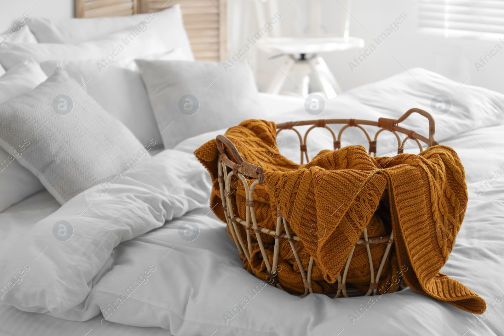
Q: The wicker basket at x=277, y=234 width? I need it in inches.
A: 16.7 inches
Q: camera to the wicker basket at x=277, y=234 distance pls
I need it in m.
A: 1.245 meters
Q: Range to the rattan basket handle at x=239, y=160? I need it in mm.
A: 1275 millimeters
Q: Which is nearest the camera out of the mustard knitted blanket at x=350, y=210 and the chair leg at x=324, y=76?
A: The mustard knitted blanket
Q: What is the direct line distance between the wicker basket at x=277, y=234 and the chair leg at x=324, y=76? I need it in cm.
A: 290.2 centimeters
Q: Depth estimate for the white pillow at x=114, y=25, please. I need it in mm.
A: 2545 millimeters
